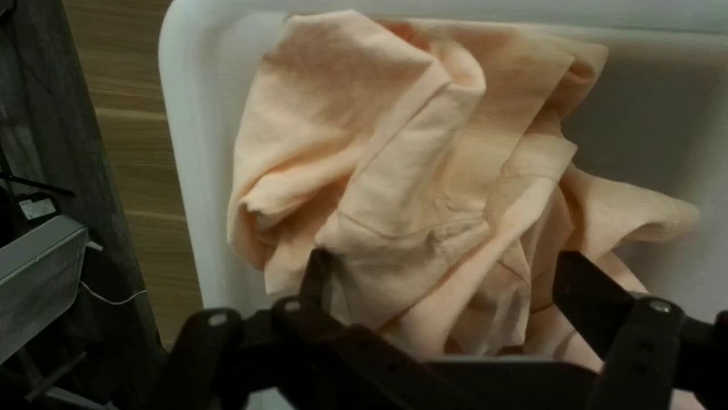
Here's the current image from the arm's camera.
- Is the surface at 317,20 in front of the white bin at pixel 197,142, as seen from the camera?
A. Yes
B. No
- A. Yes
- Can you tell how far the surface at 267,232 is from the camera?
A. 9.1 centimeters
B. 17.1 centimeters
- B. 17.1 centimeters
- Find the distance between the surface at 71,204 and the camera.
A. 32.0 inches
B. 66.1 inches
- B. 66.1 inches
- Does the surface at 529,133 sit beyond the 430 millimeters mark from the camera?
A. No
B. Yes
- A. No
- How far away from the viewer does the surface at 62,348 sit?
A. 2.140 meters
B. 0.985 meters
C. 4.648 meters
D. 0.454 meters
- A. 2.140 meters
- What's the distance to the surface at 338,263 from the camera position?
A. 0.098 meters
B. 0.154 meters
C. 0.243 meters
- B. 0.154 meters
